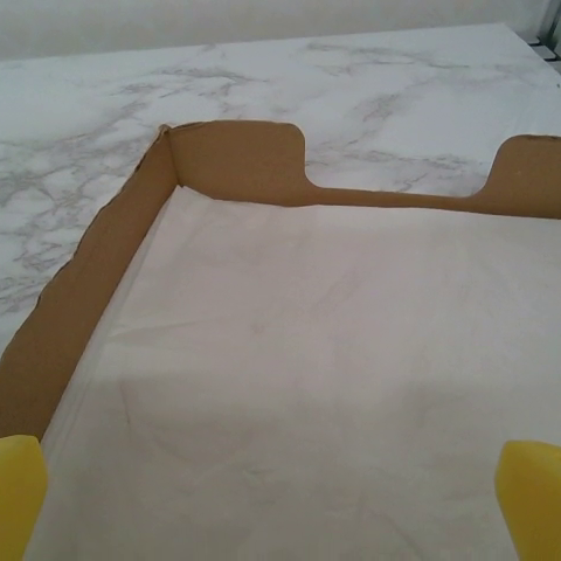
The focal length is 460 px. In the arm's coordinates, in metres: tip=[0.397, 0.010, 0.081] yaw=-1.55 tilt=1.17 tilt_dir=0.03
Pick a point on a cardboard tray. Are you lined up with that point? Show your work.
Cardboard tray: at (69, 316)
Going straight down, the gripper lands at: (277, 527)
Error right in the picture ≈ -0.068 m
Error up in the picture ≈ 0.057 m
Picture right, in the arm's axes = (cos(yaw), sin(yaw)) = (cos(-1.55), sin(-1.55)) = (0.021, -1.000)
Picture up, in the arm's axes = (-sin(yaw), cos(yaw)) = (1.000, 0.021)
Move = error right × picture right + error up × picture up = -0.068 × (0.021, -1.000) + 0.057 × (1.000, 0.021) = (0.056, 0.069) m
Target = tip + move = (0.397, 0.010) + (0.056, 0.069) = (0.453, 0.079) m
Length of the move = √(0.056² + 0.069²) = 0.089 m
Lined up (within 0.02 m)? 0.089 ≥ 0.02, so no
